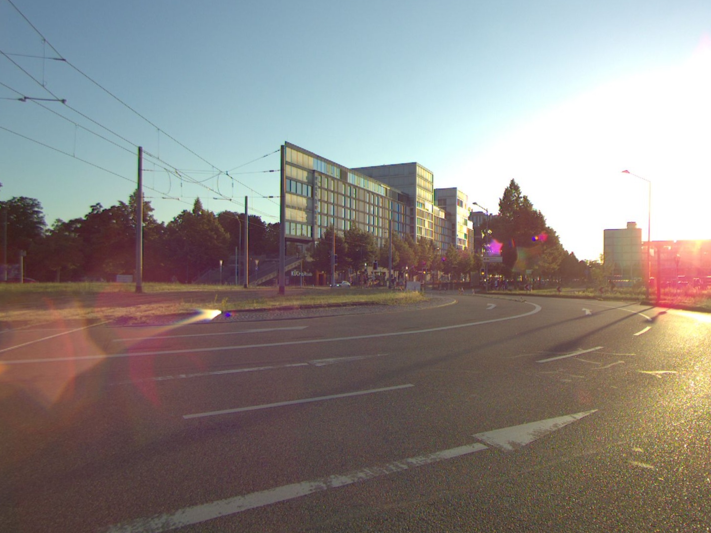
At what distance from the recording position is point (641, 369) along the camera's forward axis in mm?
7235

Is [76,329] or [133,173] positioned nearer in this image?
[76,329]

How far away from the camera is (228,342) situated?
378 inches

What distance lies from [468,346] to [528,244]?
58353mm

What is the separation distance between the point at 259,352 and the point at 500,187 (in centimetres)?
6650

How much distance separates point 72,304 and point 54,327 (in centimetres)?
679

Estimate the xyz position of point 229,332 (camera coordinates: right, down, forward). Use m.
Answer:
(-2.77, 1.39, 11.01)

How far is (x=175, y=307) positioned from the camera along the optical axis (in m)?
15.3

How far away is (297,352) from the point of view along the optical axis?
28.0 ft

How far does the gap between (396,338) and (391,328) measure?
1.53 m

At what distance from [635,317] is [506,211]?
54.5m

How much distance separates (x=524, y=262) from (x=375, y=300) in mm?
49442

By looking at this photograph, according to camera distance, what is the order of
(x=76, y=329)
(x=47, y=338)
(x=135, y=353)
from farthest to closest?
(x=76, y=329)
(x=47, y=338)
(x=135, y=353)

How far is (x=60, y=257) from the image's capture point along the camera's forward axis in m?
66.9

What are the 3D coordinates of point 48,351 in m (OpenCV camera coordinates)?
(-5.07, 1.36, 8.41)

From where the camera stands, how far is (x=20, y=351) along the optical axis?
834cm

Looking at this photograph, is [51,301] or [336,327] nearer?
[336,327]

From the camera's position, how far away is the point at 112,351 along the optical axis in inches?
334

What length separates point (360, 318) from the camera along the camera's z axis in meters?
14.1

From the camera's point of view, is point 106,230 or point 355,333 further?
point 106,230

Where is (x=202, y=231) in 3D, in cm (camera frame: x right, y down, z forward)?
(-2204, -488, 7233)

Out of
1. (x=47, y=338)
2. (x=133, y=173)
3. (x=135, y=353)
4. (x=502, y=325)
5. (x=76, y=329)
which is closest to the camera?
(x=135, y=353)

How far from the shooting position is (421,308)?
17.9 metres
